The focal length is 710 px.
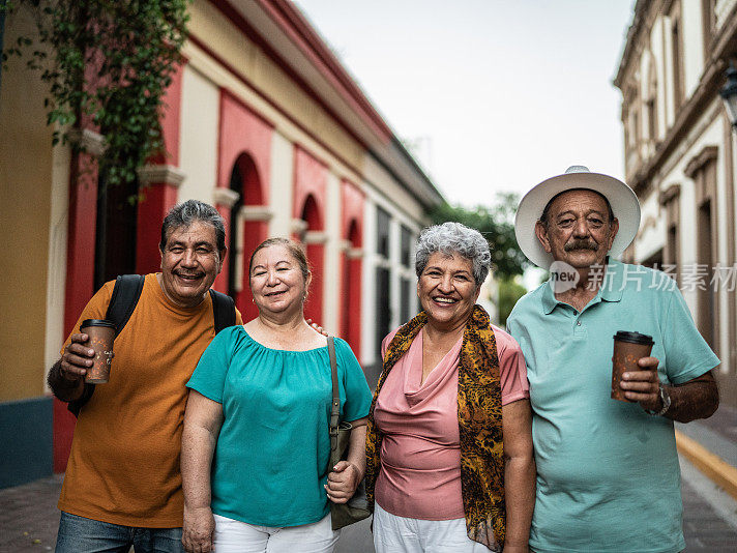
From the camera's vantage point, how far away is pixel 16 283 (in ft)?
18.8

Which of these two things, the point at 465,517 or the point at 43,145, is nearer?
the point at 465,517

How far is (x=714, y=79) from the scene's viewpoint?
483 inches

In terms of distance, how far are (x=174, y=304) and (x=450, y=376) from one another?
1.06m

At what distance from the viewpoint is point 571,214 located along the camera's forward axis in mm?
2551

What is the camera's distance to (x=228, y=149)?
929 cm

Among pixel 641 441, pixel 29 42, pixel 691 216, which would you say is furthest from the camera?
pixel 691 216

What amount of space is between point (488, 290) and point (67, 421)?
59.9 m

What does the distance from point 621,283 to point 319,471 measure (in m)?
1.24

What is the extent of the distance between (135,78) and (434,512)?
4612 mm

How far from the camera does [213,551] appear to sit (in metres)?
2.40

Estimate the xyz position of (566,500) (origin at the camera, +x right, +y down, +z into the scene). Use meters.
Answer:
(0.65, 0.73, 2.32)

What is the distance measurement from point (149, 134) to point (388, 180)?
13.0 meters

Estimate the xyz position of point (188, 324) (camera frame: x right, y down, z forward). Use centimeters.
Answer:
(-68, 18, 266)

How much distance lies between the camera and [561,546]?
2303 millimetres

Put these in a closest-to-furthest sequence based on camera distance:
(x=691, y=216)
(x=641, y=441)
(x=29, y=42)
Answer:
(x=641, y=441)
(x=29, y=42)
(x=691, y=216)

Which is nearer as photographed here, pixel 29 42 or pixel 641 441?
pixel 641 441

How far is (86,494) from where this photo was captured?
247 centimetres

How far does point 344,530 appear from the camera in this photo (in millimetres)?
5073

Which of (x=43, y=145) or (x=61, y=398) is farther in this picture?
(x=43, y=145)

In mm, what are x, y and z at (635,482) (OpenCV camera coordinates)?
(861, 664, 2286)

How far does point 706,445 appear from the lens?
7.80m

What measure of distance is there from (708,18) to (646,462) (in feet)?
42.5
